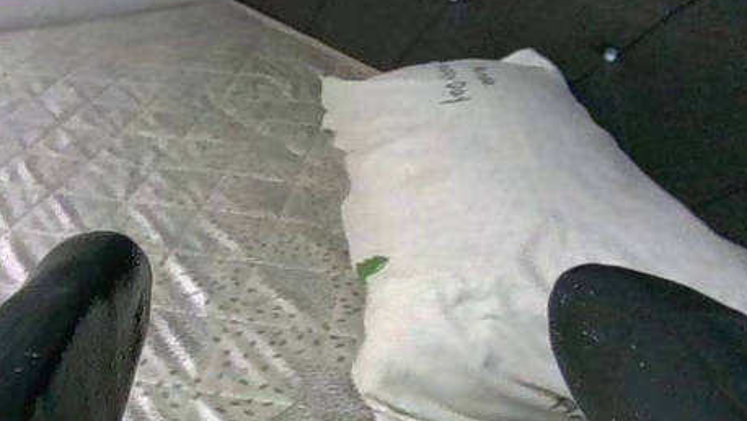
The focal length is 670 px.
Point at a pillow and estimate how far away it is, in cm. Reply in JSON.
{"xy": [491, 188], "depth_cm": 59.1}
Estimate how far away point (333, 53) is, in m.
1.275
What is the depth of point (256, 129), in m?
0.994
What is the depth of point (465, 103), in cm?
71.5
